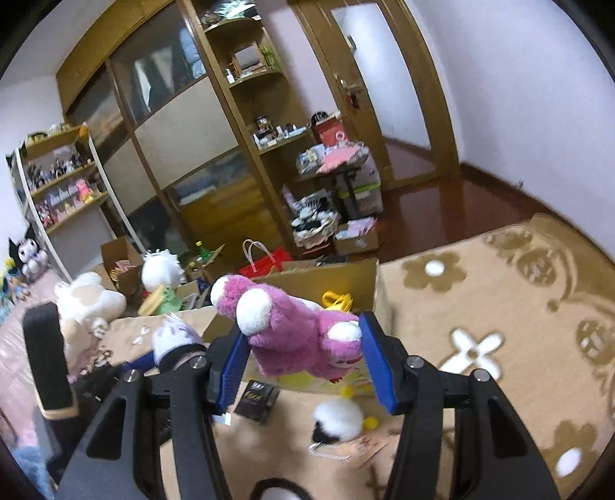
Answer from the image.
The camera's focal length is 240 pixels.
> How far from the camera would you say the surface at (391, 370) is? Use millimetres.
About 73 millimetres from the camera.
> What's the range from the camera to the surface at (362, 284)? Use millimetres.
331 millimetres from the camera.
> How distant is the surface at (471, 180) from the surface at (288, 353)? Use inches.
About 84.9 inches.
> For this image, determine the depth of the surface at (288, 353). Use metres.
It's 0.108 metres away.
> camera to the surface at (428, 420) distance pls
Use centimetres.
4.8 centimetres or so.
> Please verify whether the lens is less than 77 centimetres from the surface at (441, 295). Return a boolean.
True
